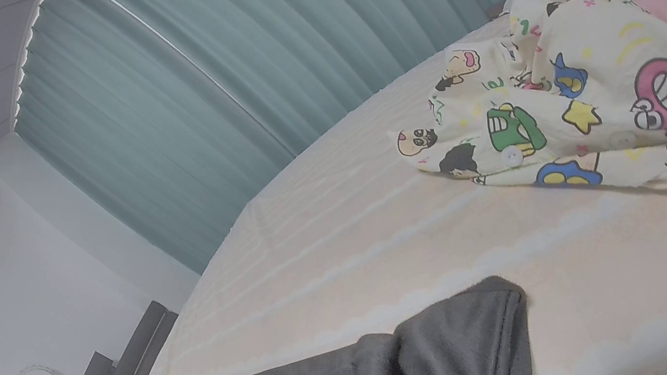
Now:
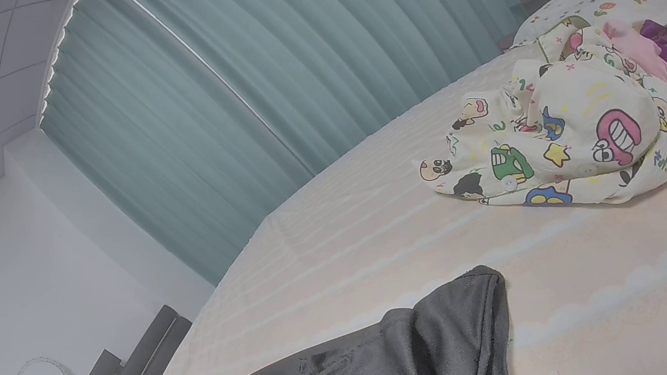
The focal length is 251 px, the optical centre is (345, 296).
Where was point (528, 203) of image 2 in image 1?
[539, 183]
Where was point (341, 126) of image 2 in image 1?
[323, 106]
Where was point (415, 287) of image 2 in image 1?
[393, 299]
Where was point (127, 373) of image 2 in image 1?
[120, 374]
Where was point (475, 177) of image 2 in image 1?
[467, 149]
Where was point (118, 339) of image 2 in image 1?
[107, 341]
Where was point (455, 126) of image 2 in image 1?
[439, 87]
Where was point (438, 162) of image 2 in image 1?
[419, 132]
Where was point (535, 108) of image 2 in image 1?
[543, 59]
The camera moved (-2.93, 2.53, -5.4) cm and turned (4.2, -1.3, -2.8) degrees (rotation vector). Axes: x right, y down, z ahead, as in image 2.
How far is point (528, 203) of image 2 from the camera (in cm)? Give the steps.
In image 1: (539, 183)
Lens distortion: too large to triangulate
Depth ≈ 19.0 cm
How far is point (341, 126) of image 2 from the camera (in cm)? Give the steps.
In image 1: (323, 106)
Lens distortion: too large to triangulate
Depth ≈ 132.0 cm
